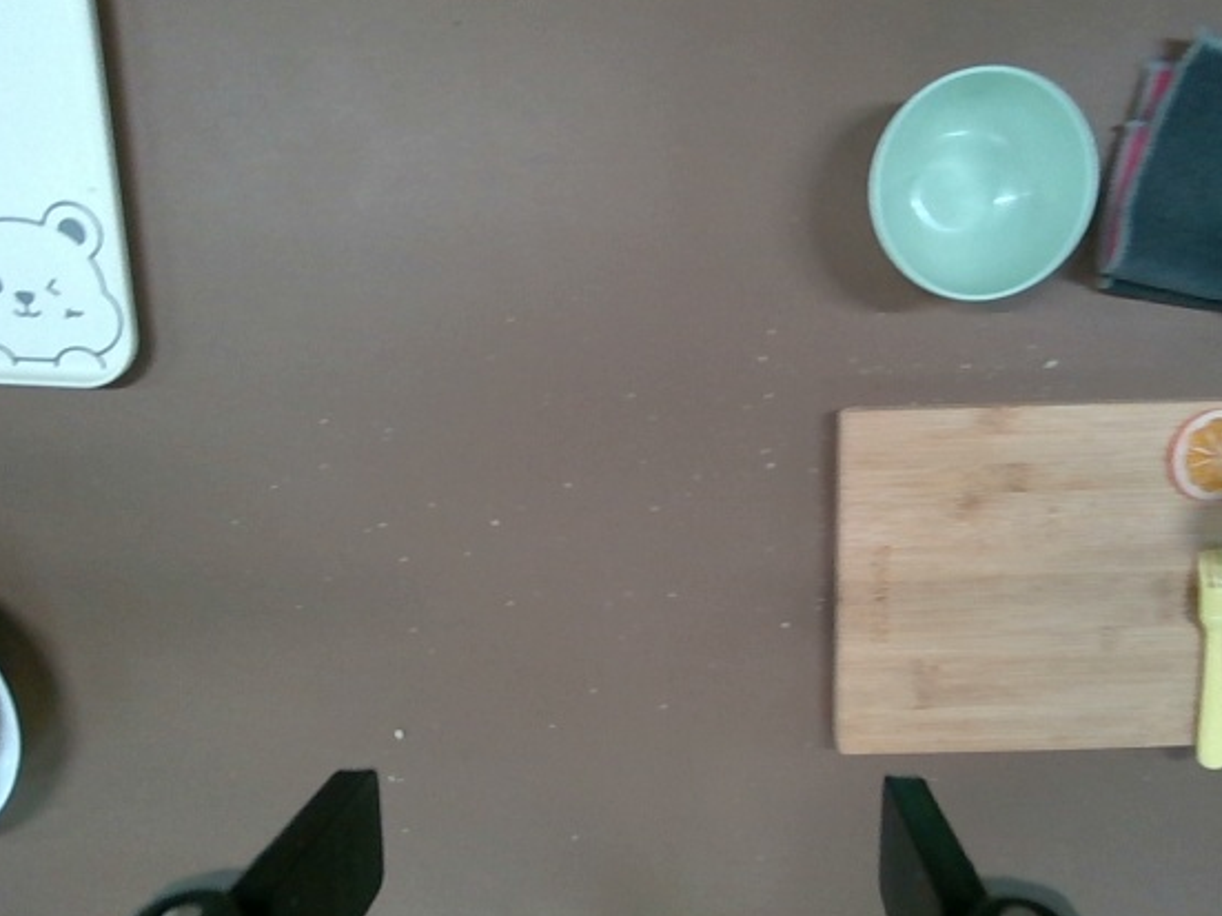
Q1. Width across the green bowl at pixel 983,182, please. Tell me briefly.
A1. Best guess: 12.0cm.

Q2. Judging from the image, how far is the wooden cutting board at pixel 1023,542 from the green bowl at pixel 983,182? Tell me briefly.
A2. Somewhere around 22.0cm.

